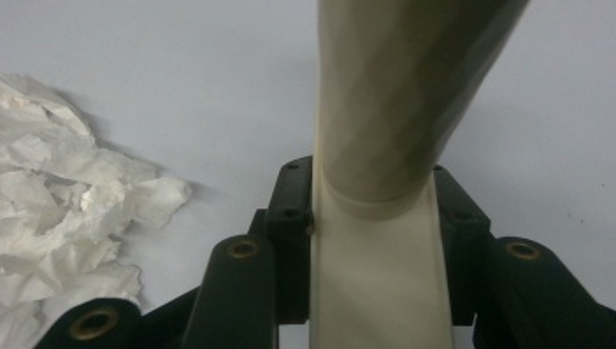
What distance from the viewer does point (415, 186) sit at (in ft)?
0.256

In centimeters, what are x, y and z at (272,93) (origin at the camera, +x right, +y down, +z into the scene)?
(-1.9, -4.4, 20.9)

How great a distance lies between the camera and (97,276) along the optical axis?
0.532 feet

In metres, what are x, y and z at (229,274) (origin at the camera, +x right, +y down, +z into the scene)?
(-0.014, 0.018, 0.069)

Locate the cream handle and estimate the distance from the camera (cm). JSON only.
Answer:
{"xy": [381, 295], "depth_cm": 7.4}

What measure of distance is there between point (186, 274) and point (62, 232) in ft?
0.166

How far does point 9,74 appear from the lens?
0.214 meters

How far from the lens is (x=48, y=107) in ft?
0.674

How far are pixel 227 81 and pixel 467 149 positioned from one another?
0.439 feet

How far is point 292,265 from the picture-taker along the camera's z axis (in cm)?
8.3

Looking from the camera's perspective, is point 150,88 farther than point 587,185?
Yes

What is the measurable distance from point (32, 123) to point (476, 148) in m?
0.226

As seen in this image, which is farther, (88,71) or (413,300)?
(88,71)

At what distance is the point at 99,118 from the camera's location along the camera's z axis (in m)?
0.213

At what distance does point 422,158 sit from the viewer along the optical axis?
6.8cm

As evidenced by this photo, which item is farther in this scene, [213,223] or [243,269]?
[213,223]

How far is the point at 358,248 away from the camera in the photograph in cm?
8.0

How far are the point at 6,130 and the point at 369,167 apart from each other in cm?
19.7
